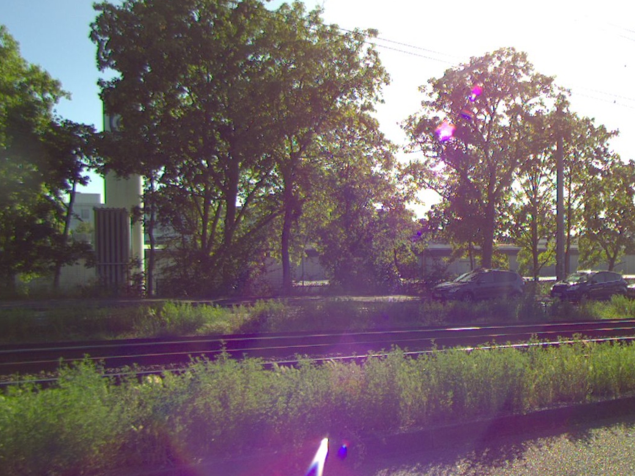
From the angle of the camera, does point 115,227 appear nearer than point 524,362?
No

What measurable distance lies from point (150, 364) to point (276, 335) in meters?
4.08

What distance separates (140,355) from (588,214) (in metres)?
39.9

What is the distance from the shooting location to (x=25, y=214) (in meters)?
24.2

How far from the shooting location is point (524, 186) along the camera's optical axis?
136ft

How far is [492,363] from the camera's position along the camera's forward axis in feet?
18.6

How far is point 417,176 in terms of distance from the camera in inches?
1362

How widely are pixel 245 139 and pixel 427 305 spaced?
13.5 m

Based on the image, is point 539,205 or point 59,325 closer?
point 59,325

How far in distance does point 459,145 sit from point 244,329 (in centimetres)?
2217

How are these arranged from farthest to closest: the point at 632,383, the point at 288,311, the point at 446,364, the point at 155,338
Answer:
the point at 288,311
the point at 155,338
the point at 632,383
the point at 446,364

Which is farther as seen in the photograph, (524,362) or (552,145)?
(552,145)

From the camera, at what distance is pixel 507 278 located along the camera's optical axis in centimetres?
2512

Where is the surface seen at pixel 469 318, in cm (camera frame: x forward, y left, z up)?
(1462, -380, -192)

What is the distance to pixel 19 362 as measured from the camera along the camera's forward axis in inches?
340

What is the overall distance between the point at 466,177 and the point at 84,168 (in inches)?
739

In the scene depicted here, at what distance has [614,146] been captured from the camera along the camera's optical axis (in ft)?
115

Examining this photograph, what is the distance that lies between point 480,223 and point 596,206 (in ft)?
29.7

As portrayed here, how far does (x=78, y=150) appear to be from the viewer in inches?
977

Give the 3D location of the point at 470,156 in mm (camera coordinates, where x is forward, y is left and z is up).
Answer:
(31196, -8120, 4189)

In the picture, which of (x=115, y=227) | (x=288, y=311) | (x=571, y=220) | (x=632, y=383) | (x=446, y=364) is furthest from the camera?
(x=571, y=220)

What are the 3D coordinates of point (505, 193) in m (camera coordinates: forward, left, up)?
(41.08, -13.19, 3.05)

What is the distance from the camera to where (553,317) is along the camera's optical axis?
583 inches
